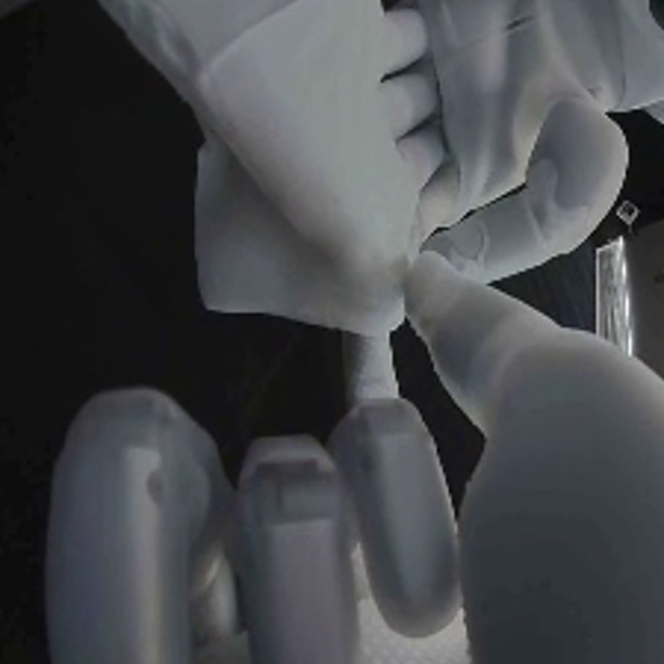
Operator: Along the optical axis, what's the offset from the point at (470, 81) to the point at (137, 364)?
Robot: approx. 32.5 centimeters
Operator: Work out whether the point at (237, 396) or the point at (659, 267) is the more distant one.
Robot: the point at (659, 267)
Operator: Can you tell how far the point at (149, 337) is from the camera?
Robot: approx. 48.6 centimeters
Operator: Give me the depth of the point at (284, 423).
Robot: approx. 58.4 centimeters
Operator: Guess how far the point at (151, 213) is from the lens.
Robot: approx. 52.6 centimeters
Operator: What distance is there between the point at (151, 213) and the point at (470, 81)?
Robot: approx. 48.9 centimeters
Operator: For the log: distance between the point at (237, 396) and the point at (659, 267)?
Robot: approx. 247.1 centimeters
